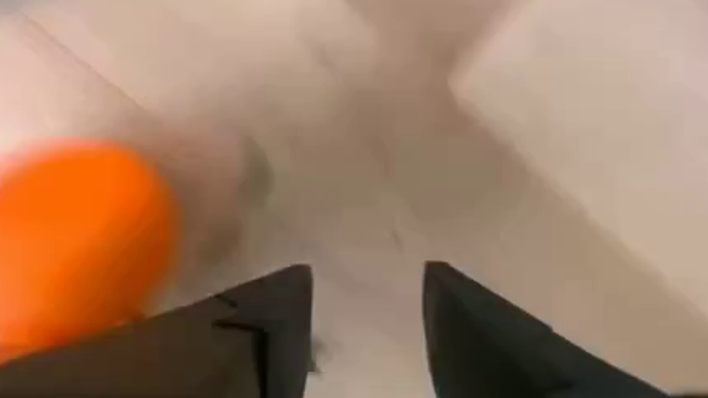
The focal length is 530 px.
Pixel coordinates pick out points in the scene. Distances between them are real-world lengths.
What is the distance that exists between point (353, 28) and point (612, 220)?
8.0 centimetres

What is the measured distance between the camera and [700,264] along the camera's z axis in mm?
143

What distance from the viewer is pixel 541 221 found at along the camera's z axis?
0.457 ft

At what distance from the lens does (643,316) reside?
0.485 feet

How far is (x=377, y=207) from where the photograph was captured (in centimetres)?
13.8

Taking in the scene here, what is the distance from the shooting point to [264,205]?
13.8 centimetres

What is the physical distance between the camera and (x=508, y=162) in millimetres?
134

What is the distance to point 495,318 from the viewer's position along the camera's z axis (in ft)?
0.268

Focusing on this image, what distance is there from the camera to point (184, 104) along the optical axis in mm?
129

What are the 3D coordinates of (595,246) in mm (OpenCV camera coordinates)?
(62, 12, 142)

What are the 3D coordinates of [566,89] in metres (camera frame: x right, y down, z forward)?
(0.049, -0.026, 0.128)

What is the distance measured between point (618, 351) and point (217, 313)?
123mm

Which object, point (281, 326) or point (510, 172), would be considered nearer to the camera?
point (281, 326)

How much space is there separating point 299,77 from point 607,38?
7.0cm

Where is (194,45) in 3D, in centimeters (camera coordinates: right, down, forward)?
(-3.8, -3.6, 12.3)

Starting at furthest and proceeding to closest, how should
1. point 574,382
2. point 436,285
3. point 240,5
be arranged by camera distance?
point 240,5, point 436,285, point 574,382

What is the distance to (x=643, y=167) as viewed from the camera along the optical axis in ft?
0.441

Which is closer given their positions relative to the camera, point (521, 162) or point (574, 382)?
point (574, 382)

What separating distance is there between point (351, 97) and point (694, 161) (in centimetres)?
8.4

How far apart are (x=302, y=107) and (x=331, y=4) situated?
0.081ft

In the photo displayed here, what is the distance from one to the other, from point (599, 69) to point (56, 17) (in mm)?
127

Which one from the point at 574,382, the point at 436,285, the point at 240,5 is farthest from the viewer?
the point at 240,5

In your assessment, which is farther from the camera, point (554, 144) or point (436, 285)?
point (554, 144)
